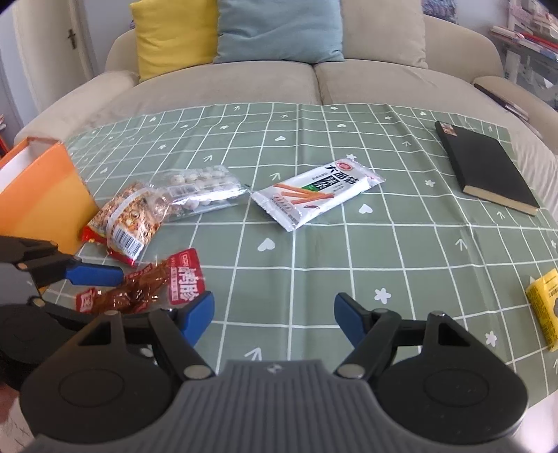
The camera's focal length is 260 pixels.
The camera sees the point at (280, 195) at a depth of 25.3 cm.
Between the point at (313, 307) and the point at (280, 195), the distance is 11.5 cm.
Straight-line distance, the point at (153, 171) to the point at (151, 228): 13.8 cm.
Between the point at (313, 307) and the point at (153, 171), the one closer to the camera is the point at (313, 307).
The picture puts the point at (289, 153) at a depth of 32.8 cm.
